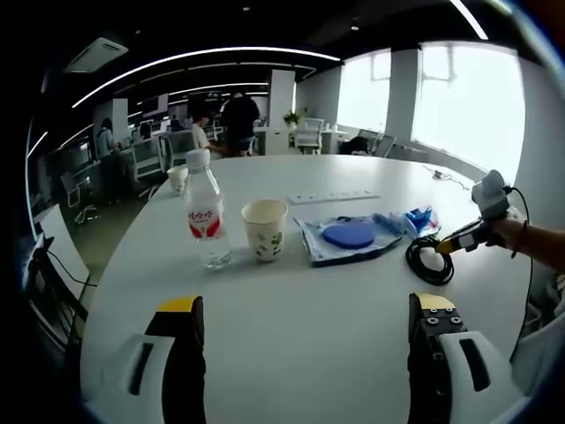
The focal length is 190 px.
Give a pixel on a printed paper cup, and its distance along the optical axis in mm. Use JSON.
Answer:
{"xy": [265, 228], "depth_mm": 252}

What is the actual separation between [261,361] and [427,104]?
10.136 feet

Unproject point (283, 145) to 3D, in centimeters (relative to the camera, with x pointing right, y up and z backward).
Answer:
(-28.1, 124.8, -302.8)

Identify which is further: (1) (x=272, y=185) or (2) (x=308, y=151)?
(2) (x=308, y=151)

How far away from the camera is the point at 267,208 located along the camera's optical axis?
299 mm

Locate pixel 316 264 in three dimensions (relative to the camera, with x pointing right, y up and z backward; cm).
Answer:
(2.6, -7.5, -29.4)

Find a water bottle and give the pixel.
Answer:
(205, 212)

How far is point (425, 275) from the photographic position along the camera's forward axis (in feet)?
0.85

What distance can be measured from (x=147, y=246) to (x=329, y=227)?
0.38 meters

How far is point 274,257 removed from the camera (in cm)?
29.3

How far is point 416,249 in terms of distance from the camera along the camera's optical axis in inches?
12.36

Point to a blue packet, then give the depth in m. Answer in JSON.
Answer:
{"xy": [417, 219], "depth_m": 0.389}

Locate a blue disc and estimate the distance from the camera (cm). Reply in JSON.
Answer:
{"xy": [347, 235], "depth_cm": 34.5}

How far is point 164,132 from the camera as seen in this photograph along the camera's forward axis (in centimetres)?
202.6

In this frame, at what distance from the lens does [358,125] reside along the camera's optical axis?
3446mm

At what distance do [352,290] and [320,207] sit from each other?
256 mm

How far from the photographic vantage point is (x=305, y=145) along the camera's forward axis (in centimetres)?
314.2

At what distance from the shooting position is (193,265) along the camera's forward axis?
0.872 feet

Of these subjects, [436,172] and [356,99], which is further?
[356,99]

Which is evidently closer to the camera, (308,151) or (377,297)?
(377,297)

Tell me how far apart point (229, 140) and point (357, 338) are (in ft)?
7.94

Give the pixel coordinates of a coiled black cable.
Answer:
(430,261)

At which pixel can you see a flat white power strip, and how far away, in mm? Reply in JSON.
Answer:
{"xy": [334, 197], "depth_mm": 526}
